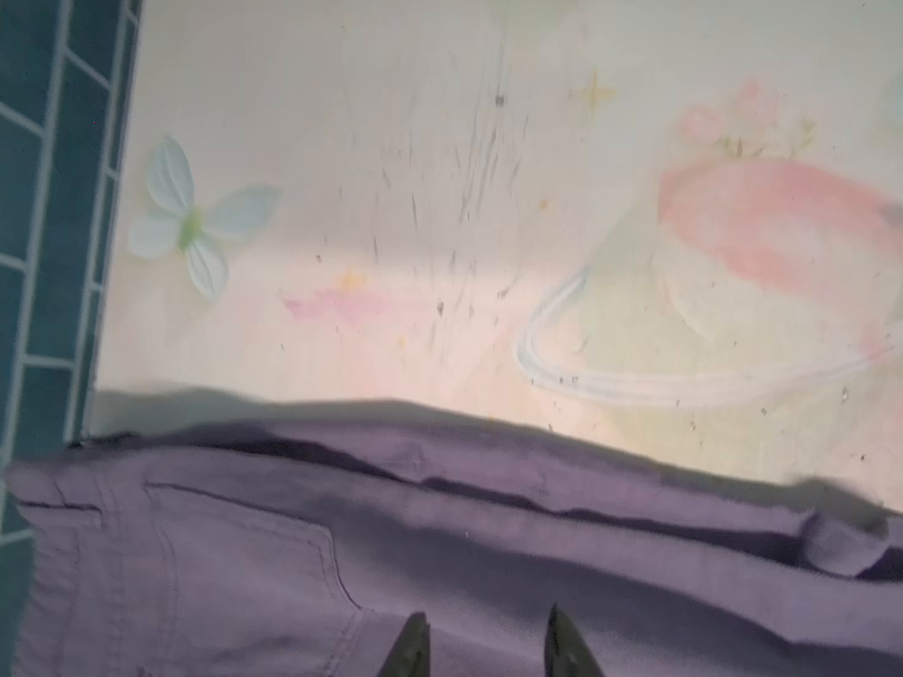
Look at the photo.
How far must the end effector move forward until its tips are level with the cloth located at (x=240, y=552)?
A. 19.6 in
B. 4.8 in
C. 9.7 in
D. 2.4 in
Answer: B
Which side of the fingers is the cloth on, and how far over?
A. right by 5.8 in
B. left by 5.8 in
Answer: B
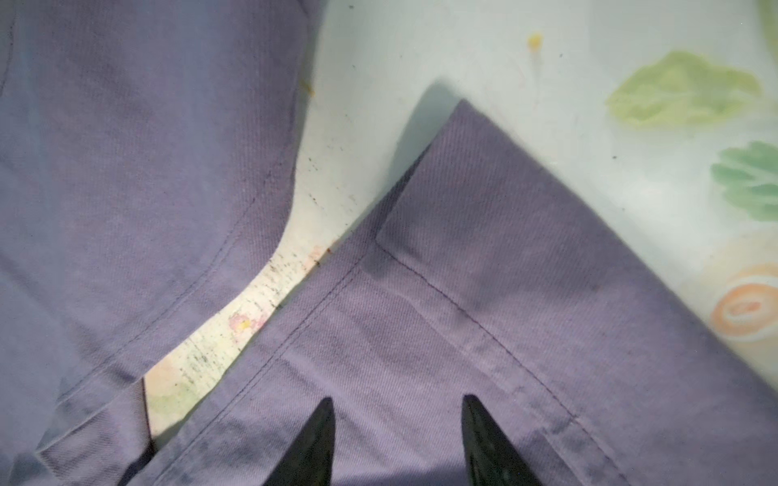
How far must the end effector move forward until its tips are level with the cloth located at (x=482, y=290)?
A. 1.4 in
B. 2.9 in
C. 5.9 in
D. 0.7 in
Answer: A
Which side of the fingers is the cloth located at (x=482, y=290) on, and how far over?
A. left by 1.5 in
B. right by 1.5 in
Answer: B
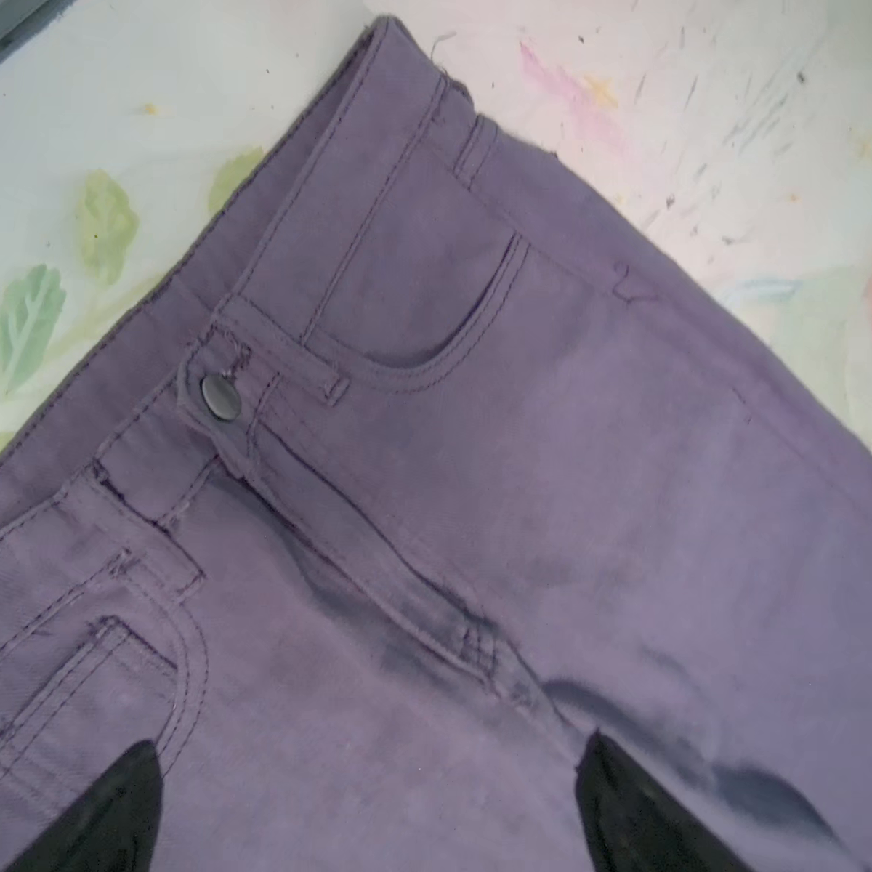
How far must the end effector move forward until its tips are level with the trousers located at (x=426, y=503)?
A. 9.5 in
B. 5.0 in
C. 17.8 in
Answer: B
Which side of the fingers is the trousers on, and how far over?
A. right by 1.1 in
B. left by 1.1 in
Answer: A
